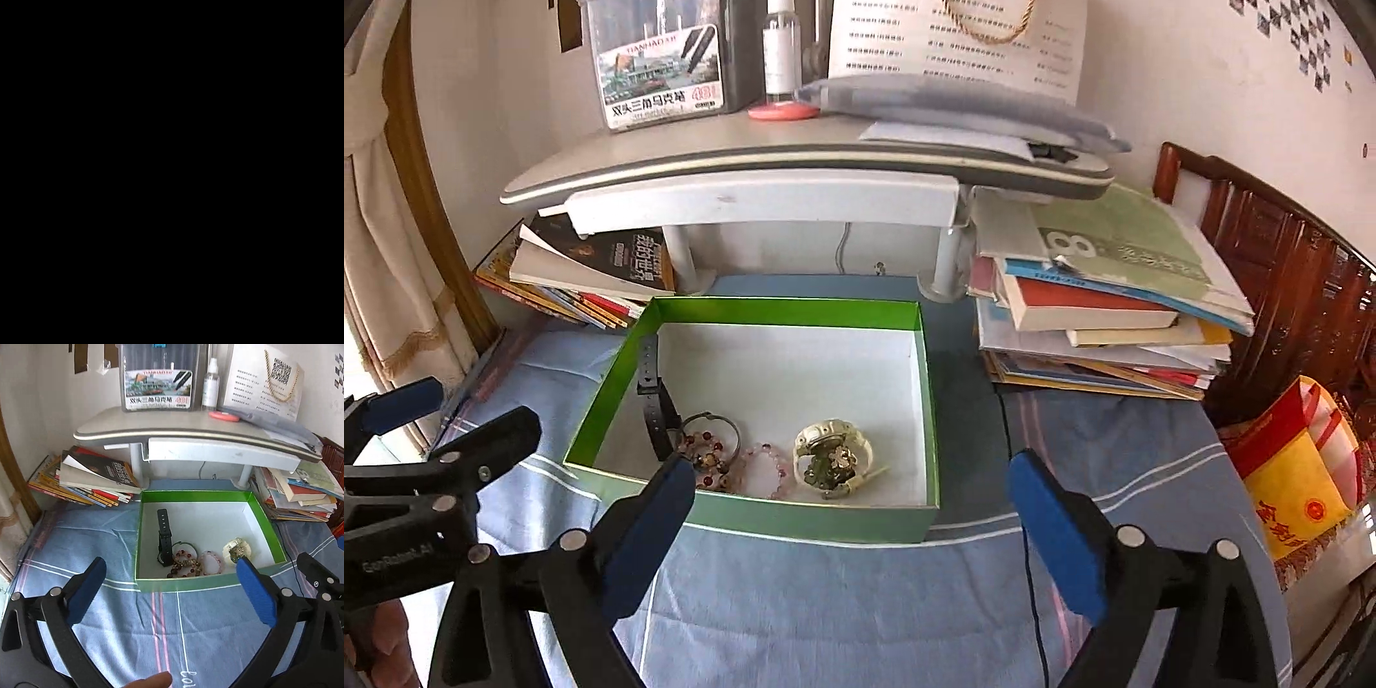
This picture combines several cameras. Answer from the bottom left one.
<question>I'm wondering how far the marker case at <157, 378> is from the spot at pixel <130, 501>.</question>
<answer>313 mm</answer>
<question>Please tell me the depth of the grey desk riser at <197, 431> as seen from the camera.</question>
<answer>184 mm</answer>
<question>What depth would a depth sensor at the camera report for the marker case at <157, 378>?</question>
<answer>211 mm</answer>
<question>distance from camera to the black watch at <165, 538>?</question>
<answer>285 mm</answer>
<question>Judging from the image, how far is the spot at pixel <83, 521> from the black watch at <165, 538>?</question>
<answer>236 mm</answer>
